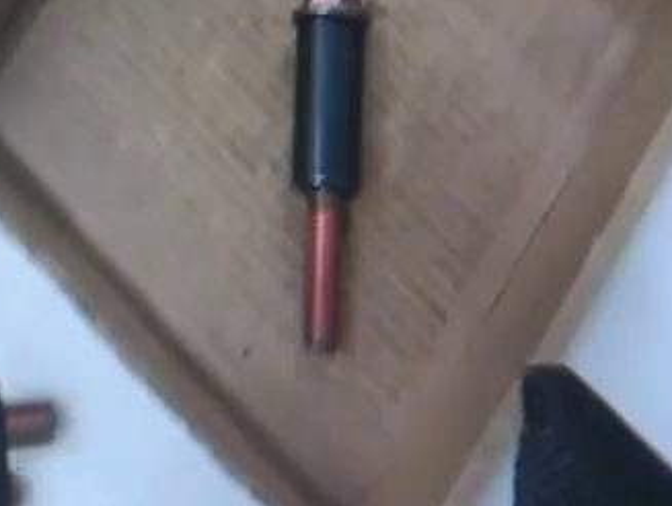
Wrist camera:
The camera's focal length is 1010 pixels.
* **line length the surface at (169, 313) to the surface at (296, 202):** 4.0 centimetres
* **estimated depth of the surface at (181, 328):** 24.0 centimetres
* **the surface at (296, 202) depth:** 24.5 centimetres
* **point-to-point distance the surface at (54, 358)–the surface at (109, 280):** 2.1 centimetres
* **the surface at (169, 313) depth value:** 24.0 centimetres
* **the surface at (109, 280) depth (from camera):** 23.7 centimetres
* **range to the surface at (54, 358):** 23.0 centimetres
